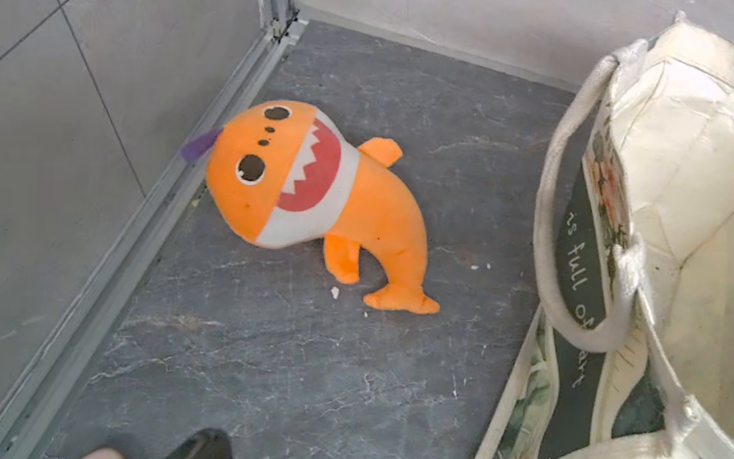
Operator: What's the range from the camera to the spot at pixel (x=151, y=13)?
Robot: The camera sees the spot at pixel (x=151, y=13) at a depth of 514 mm.
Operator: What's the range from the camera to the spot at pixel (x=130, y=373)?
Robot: The camera sees the spot at pixel (x=130, y=373) at a depth of 481 mm.
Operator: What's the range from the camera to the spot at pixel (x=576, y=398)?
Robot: The camera sees the spot at pixel (x=576, y=398) at a depth of 324 mm.
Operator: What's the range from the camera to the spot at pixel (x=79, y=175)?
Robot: The camera sees the spot at pixel (x=79, y=175) at a depth of 500 mm.
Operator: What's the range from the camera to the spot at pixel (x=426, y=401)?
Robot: The camera sees the spot at pixel (x=426, y=401) at a depth of 455 mm.
